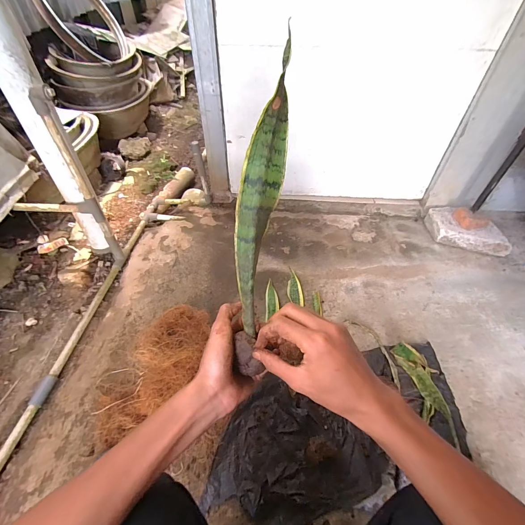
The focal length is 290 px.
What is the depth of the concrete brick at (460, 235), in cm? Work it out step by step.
Edge pixels: (423, 222), (510, 243)
Physical span ~ 32.7 cm
Apparent span = sqrt((510 - 423)**2 + (243 - 222)**2) = 89 px
Distance = focal length * physical span / apparent span = 290 * 32.7 / 89 = 106.6 cm
